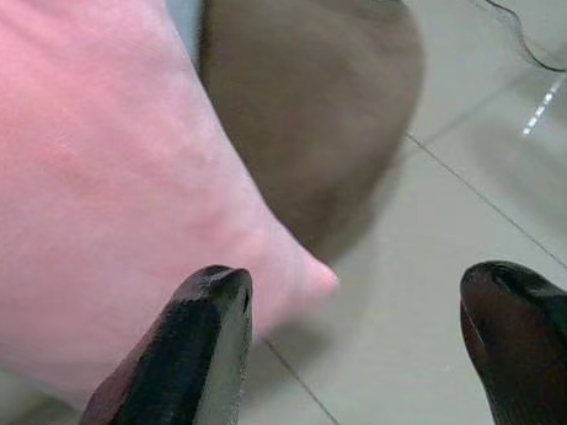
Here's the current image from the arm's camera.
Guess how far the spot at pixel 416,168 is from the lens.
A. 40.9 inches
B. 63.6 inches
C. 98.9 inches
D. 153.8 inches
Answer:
A
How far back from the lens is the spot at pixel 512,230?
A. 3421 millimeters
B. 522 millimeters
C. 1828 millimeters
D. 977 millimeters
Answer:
D
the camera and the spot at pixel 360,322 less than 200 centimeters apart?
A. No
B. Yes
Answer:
B
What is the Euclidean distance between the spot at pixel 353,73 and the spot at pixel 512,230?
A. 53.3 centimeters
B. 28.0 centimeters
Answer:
A
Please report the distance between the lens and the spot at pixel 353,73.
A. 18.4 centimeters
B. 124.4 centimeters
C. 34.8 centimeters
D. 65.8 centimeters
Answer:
D
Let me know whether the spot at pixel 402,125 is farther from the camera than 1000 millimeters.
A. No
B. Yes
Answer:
A
